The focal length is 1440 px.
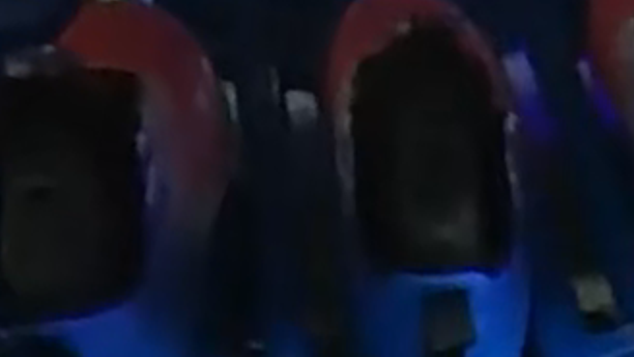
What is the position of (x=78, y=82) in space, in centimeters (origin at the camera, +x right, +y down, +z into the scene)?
(-8.7, -3.5, 53.9)

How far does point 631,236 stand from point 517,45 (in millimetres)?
150

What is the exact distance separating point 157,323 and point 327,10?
8.62 inches

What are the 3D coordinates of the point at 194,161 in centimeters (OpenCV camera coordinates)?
(-5.2, -0.7, 61.9)

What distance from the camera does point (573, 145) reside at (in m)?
0.631

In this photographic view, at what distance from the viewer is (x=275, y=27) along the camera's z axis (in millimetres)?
712

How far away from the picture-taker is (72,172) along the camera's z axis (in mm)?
534

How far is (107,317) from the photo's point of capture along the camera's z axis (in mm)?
512

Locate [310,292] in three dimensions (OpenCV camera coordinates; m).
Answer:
(-0.003, 0.051, 0.640)

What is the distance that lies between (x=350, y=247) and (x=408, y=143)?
1.95 inches

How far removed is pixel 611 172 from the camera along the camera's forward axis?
61.2 cm

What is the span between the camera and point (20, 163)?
53.5 centimetres

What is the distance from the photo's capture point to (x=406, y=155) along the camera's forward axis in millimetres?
520

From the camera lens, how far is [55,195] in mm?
524

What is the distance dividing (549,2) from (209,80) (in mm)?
186

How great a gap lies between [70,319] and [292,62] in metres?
0.227

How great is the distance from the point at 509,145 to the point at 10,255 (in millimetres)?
191

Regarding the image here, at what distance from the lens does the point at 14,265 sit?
0.507m
